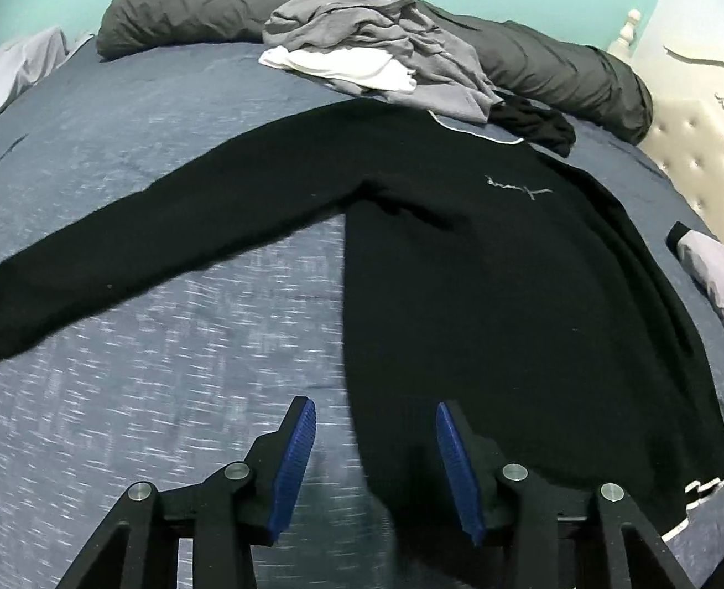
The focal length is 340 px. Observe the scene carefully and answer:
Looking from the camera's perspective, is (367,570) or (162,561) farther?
(367,570)

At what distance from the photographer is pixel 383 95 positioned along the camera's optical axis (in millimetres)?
539

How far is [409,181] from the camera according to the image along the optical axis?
32.5 cm

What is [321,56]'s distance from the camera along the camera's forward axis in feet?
1.72

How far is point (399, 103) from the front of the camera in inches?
21.07

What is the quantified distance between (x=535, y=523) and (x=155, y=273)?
261 millimetres

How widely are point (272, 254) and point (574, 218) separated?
39.0 cm

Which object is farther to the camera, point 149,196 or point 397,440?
point 149,196

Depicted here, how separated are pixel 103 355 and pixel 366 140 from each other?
0.35 meters

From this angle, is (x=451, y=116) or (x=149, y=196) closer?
(x=149, y=196)

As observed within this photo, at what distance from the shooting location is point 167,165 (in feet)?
1.01

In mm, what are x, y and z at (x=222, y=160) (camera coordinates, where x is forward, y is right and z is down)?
(286, -132, -127)

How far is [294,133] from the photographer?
0.32 m

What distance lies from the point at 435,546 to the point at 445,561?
1.2 cm

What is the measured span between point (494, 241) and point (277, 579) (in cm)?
33.0

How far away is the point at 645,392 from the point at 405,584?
0.27 m

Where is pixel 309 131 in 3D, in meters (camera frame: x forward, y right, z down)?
(0.334, -0.057, -0.175)

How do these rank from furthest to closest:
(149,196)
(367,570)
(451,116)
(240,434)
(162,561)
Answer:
1. (451,116)
2. (149,196)
3. (240,434)
4. (367,570)
5. (162,561)

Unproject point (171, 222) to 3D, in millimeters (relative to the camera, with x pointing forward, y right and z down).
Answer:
(238, -152, -59)

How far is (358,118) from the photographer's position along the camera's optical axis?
1.258 feet

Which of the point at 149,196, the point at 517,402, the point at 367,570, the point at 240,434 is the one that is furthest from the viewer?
the point at 149,196

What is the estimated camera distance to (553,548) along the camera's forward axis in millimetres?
45

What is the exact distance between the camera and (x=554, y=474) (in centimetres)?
18.0
